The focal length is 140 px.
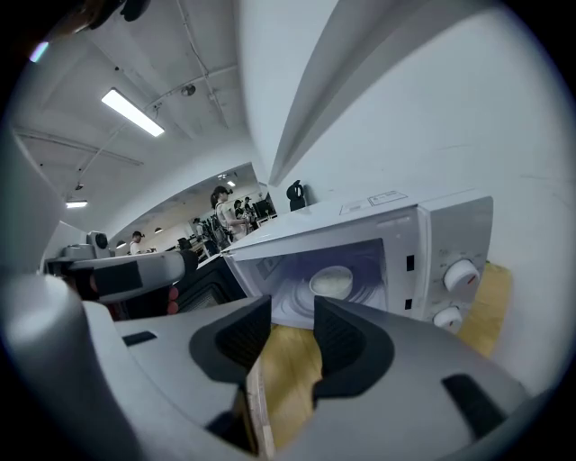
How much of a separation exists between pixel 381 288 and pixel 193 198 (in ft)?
17.619

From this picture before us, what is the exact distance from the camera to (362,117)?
41.6 centimetres

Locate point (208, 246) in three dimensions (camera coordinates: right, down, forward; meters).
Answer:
(-2.506, 0.491, 3.777)

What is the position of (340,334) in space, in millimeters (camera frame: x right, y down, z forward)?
(30, 62, 67)

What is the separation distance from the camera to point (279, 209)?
343.7cm

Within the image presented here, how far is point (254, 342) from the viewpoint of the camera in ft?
0.241

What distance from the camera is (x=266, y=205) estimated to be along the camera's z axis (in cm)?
408.1

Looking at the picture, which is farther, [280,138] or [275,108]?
[280,138]

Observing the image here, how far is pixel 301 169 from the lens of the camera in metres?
1.277

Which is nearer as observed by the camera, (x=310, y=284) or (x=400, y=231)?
(x=400, y=231)

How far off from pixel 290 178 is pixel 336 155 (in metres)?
1.171

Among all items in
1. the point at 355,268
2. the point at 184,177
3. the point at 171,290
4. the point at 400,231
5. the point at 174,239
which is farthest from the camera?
the point at 174,239

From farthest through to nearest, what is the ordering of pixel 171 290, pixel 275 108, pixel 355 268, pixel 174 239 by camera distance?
pixel 174 239, pixel 275 108, pixel 355 268, pixel 171 290

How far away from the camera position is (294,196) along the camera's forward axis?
135.6cm

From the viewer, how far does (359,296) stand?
10.73 inches

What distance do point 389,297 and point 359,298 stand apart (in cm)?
11.2

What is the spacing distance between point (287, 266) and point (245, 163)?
3.212 m

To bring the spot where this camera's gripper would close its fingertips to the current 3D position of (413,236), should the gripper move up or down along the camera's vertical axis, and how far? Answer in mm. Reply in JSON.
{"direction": "up", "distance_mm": 46}

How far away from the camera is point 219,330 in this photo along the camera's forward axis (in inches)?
1.88

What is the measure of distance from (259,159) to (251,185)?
5.814 feet

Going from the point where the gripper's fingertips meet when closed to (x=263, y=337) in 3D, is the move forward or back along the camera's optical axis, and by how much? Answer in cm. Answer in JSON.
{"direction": "back", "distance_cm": 2.3}

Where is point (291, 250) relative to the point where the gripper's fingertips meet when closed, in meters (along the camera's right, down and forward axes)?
(0.008, -0.021, 0.103)

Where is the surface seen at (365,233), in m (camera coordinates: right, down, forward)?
(0.091, 0.004, 0.151)

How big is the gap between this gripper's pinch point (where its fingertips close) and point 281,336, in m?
0.301

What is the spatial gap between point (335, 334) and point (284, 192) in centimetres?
250.6

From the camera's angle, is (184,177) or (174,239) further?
(174,239)

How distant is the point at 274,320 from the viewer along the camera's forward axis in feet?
1.098
